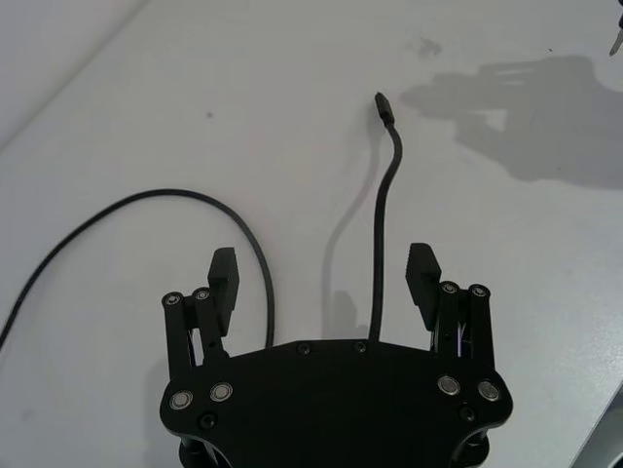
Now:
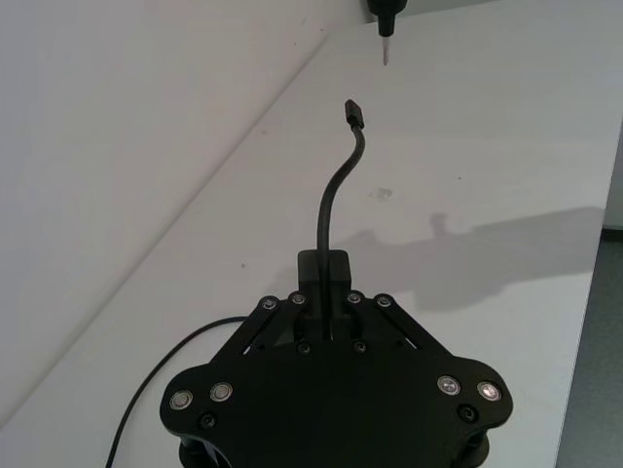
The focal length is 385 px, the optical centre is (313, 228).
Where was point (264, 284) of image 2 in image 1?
[266, 151]
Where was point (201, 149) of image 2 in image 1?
out of view
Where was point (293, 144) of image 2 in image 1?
out of view
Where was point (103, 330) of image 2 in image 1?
[66, 175]
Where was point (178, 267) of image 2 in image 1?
[161, 109]
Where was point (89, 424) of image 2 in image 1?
[43, 286]
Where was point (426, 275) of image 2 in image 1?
[489, 181]
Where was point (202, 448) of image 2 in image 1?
on the gripper
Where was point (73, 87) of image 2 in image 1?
out of view
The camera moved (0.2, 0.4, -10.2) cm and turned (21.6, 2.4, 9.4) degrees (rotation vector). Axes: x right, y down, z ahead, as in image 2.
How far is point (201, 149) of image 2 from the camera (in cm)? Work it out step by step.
Match in image 1: out of view, so can't triangulate
Depth ≈ 61.0 cm
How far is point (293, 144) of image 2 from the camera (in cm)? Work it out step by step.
Match in image 1: out of view, so can't triangulate
Depth ≈ 56.7 cm
